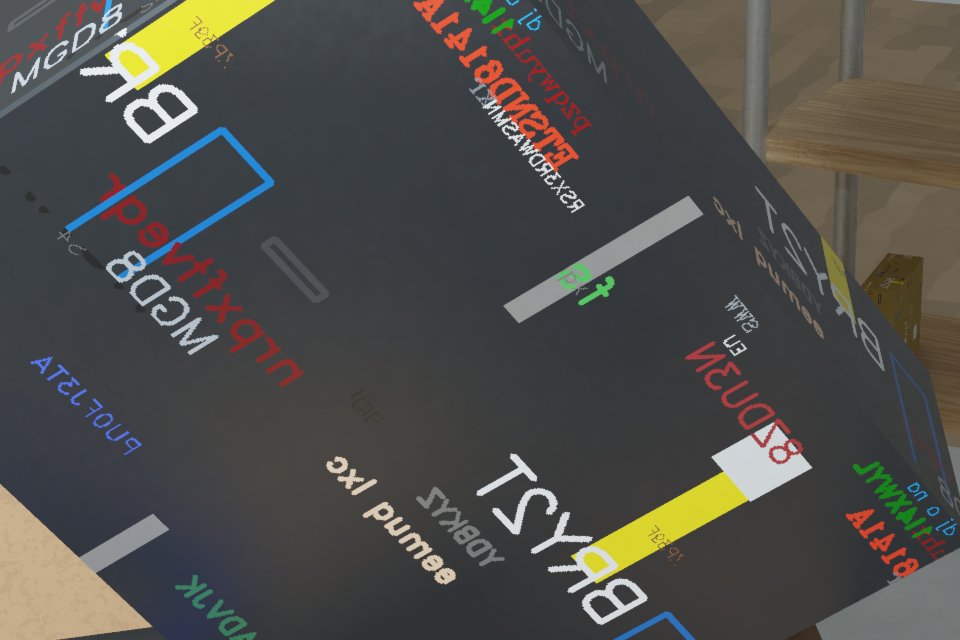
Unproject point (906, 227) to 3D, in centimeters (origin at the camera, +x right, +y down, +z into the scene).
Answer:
(59.5, -12.9, 406.0)

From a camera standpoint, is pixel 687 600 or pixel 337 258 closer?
pixel 337 258

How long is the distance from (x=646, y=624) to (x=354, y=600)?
0.202ft

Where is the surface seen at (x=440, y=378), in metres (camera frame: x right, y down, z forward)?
(-0.008, 0.011, 0.572)

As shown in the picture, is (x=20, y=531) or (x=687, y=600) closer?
(x=687, y=600)

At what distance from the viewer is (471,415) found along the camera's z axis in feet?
1.893

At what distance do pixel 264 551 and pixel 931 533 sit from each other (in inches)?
5.39

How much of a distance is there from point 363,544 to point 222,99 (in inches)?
4.32

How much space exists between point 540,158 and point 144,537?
4.75 inches

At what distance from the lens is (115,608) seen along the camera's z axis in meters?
0.789

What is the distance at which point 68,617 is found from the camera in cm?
78.8

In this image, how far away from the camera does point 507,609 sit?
0.607 m

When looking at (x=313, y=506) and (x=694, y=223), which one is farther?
(x=313, y=506)

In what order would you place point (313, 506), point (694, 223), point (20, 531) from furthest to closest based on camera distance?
point (20, 531)
point (313, 506)
point (694, 223)

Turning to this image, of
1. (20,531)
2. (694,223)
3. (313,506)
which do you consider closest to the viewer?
(694,223)

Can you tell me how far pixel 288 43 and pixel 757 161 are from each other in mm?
125

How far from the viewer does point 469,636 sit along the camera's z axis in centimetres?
61.2

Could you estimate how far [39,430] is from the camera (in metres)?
0.577

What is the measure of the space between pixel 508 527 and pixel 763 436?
56 mm

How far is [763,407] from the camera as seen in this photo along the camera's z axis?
578mm

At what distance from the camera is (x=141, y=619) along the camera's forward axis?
79.0 centimetres

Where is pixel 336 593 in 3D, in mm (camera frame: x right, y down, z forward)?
(-30, 57, 604)

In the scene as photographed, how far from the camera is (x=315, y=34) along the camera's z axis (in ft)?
1.723
